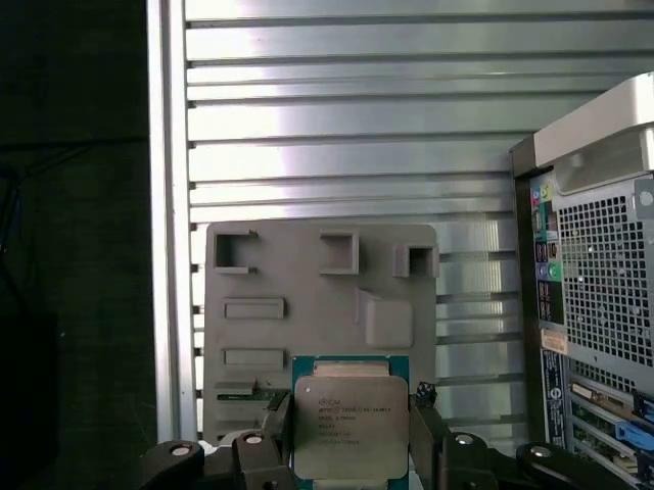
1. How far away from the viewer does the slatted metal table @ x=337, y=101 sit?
15.5 in
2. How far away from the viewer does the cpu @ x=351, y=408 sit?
5.9 in
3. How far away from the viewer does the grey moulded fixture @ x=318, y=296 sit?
15.0 in
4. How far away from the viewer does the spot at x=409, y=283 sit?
15.2 in
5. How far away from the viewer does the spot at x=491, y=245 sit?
15.5 in
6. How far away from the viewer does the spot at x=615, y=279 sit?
11.0 in
